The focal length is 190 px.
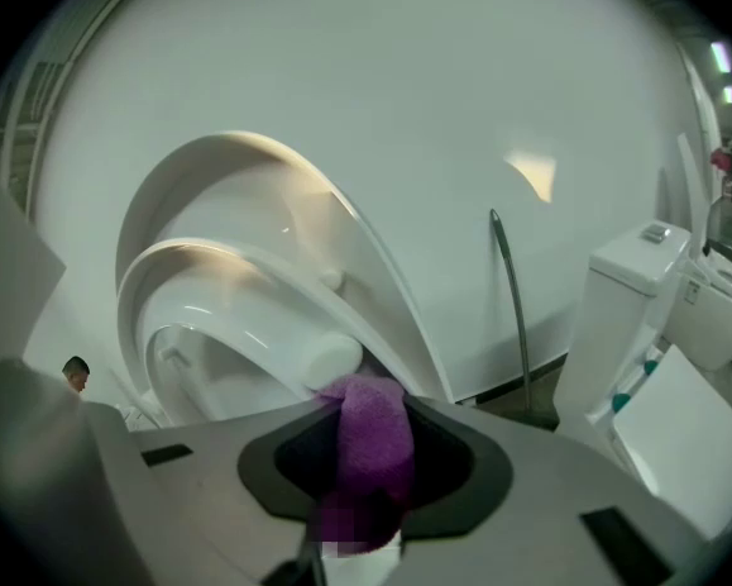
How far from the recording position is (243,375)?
0.679 feet

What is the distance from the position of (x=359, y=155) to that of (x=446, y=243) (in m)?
0.29

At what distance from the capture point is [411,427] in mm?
84

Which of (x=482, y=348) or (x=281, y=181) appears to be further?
(x=482, y=348)

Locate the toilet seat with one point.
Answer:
(220, 284)

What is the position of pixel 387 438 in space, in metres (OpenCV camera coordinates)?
(0.010, 0.072, 0.080)

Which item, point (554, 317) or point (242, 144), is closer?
point (242, 144)

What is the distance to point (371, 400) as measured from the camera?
0.289ft

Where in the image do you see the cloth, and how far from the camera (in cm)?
(372,453), 7.7 cm

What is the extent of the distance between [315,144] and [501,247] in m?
0.51

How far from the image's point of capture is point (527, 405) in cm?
54.9

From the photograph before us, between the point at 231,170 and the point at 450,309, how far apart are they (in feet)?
1.76

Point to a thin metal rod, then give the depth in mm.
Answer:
[517,308], 465 mm

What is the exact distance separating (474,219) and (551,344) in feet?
1.88

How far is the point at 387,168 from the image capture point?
15.31 inches

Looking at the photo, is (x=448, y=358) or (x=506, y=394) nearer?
(x=448, y=358)

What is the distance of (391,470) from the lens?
7.3 cm

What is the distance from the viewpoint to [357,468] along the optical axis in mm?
76

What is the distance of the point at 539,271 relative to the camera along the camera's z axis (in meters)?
0.44

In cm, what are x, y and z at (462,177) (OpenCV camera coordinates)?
(22.3, -27.5, 38.6)
